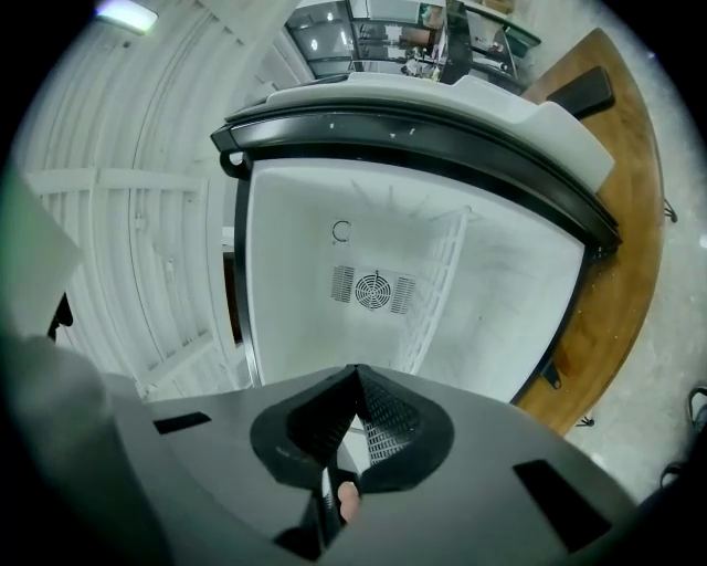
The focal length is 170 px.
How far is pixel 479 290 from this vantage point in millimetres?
322

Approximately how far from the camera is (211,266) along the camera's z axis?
1.354 m

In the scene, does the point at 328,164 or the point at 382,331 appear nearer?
the point at 328,164

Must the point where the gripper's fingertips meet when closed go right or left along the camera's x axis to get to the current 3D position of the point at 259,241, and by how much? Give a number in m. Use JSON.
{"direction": "left", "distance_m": 0.112}

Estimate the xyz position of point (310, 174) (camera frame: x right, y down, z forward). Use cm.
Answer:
(-4.7, -11.4, 15.7)

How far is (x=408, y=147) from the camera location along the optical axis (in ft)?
0.330

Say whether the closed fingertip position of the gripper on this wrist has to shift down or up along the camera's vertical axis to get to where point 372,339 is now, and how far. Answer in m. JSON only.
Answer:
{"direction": "down", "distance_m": 0.097}

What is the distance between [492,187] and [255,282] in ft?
0.923

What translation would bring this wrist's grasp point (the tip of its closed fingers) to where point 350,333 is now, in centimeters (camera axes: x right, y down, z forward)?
(-0.4, 8.0, 31.1)

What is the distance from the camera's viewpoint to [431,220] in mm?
289

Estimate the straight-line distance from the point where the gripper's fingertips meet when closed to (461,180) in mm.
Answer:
178

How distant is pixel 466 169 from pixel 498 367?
1.029 ft

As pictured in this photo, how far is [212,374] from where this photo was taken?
158.5 cm

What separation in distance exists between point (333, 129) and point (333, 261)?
0.283m

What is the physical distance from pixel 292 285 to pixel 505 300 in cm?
40.3

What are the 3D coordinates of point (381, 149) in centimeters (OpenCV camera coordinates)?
(2.2, -10.8, 11.5)

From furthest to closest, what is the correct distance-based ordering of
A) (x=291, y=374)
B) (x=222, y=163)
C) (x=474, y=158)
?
(x=291, y=374), (x=222, y=163), (x=474, y=158)

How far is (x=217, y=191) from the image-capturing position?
47.00 inches

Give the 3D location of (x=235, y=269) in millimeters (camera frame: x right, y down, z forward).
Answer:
(-154, -16, 189)

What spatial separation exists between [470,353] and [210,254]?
1.984 meters

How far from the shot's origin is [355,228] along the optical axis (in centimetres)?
34.4

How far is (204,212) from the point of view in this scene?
1.147m

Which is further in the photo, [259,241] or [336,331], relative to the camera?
[336,331]

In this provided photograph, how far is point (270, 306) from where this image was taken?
0.237 metres

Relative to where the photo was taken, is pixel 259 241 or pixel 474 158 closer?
pixel 474 158

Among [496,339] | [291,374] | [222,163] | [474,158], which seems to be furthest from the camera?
[291,374]

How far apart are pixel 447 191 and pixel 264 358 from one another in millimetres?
337
